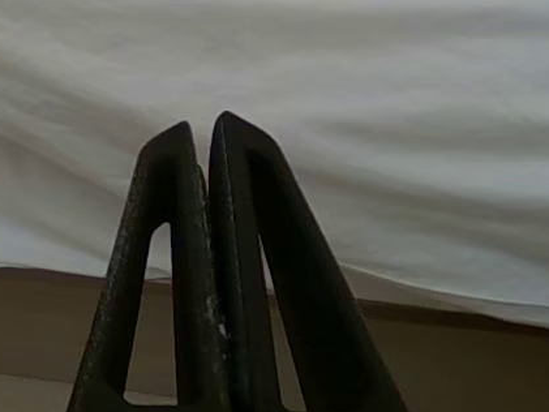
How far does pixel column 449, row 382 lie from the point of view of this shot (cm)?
89.1 cm
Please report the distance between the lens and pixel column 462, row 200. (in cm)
48.4 cm
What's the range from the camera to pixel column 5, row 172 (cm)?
61.9 cm
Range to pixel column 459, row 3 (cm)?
45.5 cm
